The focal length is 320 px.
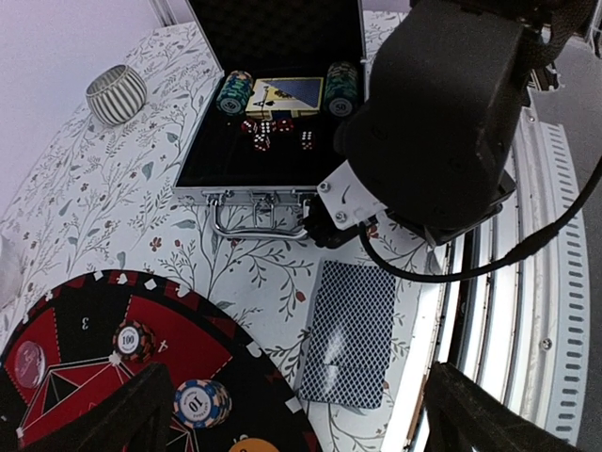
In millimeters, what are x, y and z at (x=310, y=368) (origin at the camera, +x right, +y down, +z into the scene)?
(9, 110, 223)

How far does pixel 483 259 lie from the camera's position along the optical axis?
0.258 metres

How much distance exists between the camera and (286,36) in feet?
1.161

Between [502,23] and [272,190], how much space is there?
0.243 metres

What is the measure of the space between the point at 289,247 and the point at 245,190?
6.8 cm

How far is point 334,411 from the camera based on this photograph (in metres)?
0.221

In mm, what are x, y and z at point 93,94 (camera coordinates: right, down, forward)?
(-318, -197, 402)

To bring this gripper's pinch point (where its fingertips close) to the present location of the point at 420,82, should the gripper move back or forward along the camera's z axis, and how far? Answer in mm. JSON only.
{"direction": "back", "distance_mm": 19}

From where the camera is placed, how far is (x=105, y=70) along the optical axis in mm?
605

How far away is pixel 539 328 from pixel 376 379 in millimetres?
153

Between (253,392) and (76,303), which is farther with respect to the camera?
(76,303)

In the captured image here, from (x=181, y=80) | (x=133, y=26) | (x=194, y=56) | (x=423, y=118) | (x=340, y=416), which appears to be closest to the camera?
(x=423, y=118)

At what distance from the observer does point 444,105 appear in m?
0.074

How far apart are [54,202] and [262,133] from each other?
0.363m

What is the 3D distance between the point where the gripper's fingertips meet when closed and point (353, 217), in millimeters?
122

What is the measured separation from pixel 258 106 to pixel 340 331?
10.68 inches

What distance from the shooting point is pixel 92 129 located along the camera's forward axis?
0.491 meters

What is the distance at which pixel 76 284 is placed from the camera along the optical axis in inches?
12.69

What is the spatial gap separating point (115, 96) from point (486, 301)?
1.797 ft

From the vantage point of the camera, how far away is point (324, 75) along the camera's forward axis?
380 mm

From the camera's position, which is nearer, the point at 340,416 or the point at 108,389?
the point at 340,416

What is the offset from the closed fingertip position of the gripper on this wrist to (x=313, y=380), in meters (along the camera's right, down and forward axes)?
(0.011, 0.067, 0.126)

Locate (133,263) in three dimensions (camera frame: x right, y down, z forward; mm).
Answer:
(-185, 46, 325)

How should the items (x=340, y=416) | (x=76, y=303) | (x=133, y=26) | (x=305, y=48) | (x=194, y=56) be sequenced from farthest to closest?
(x=133, y=26), (x=194, y=56), (x=305, y=48), (x=76, y=303), (x=340, y=416)

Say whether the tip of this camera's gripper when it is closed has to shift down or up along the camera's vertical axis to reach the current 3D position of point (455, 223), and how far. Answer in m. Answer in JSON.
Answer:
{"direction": "up", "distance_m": 0.051}

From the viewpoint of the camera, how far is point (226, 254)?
0.310 m

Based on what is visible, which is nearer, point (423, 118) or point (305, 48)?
point (423, 118)
